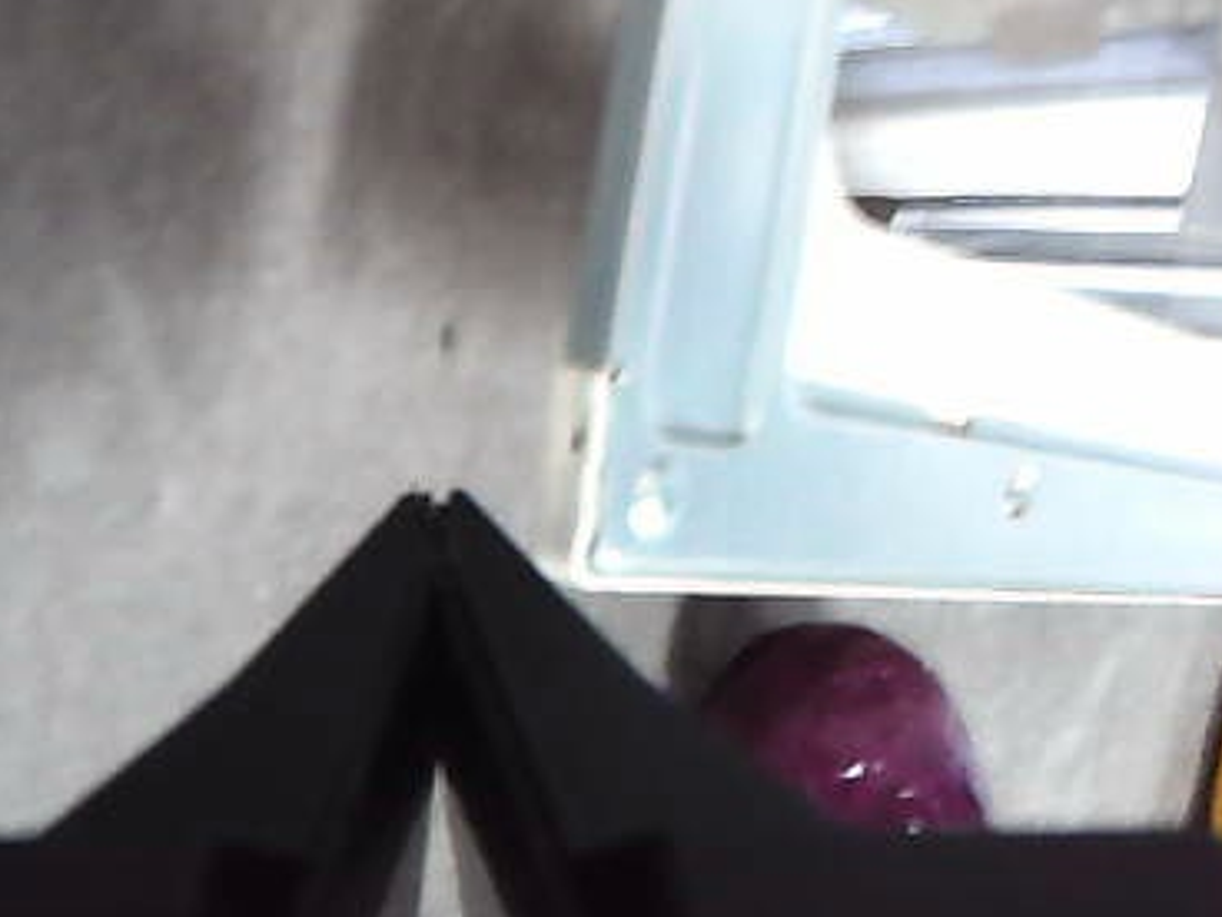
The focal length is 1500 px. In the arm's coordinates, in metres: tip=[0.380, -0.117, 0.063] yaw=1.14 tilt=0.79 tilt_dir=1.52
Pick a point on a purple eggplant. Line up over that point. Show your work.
Purple eggplant: pixel (848, 719)
Where the gripper would land: (123, 491)
Offset right in the image ~ 0.100 m
Offset up in the image ~ -0.047 m
Image right, in the arm's axes = (cos(yaw), sin(yaw)) = (cos(1.14), sin(1.14)) = (0.418, 0.909)
Image up, in the arm's axes = (-sin(yaw), cos(yaw)) = (-0.909, 0.418)
Move = offset right * image right + offset up * image up = 0.100 * (0.418, 0.909) + (-0.047) * (-0.909, 0.418) = (0.085, 0.071) m
New position = tip + move = (0.380, -0.117) + (0.085, 0.071) = (0.465, -0.046) m
Length of the move = sqrt(0.085**2 + 0.071**2) = 0.111 m
Already lined up (within 0.02 m)? 0.111 >= 0.02, so no
